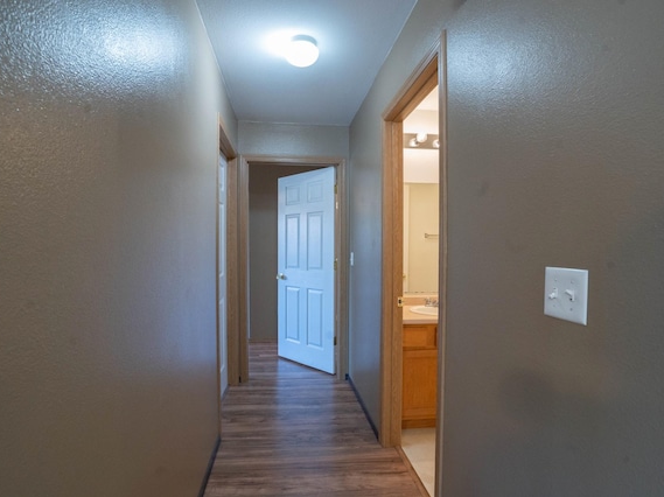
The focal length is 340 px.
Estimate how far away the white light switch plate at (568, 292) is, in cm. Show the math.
Opposite edges: (566, 267), (566, 320)
Physical size ≈ 11.4 cm
Size in pixels = 320 - 267 = 53 px
Distance = focal length · physical size / size in pixels = 340 · 11.4 / 53 = 73.1 cm
